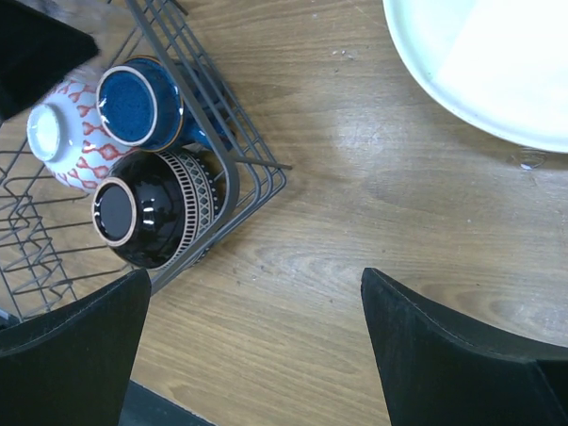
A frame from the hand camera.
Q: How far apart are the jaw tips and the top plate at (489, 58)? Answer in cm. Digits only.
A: 15.8
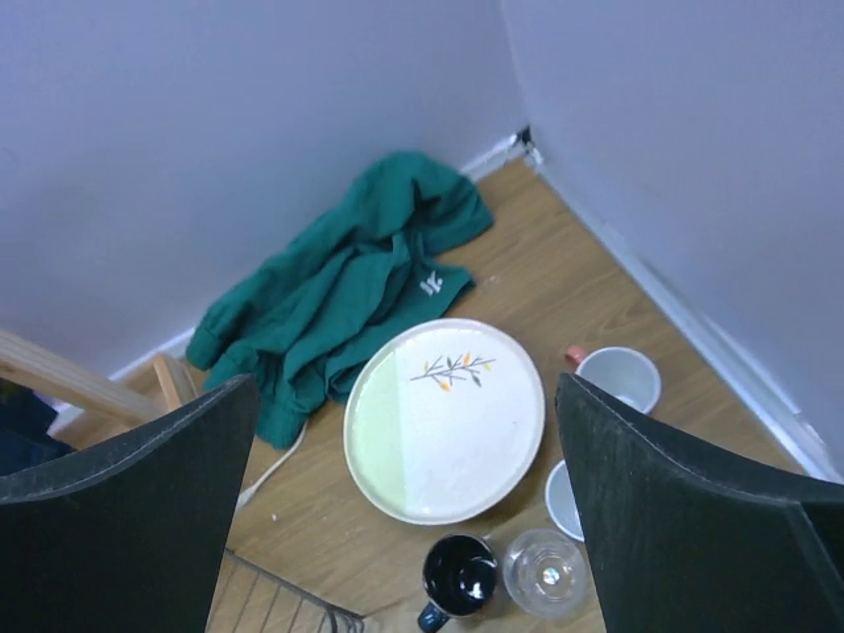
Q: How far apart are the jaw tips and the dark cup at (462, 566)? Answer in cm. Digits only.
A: 34.5
